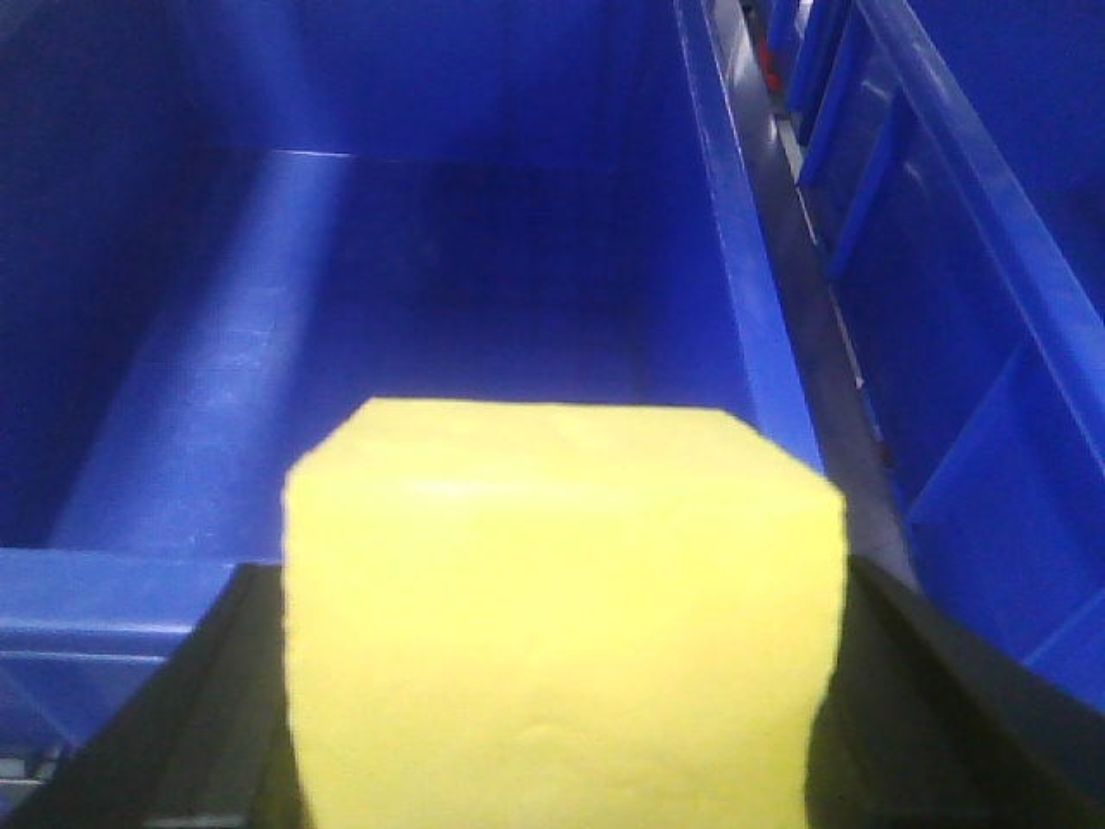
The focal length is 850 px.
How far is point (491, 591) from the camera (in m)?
0.074
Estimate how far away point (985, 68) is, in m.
0.578
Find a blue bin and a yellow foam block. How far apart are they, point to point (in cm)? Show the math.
Blue bin: pixel (119, 589), depth ≈ 21.1 cm
Yellow foam block: pixel (563, 622), depth ≈ 7.5 cm
Offset in the image plane ≈ 11.1 cm
Depth offset = 21.1 - 7.5 = 13.6 cm
Total distance = sqrt(offset in the image plane^2 + depth offset^2) = sqrt(11.1^2 + 13.6^2) = 17.6 cm
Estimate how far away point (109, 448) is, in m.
0.427
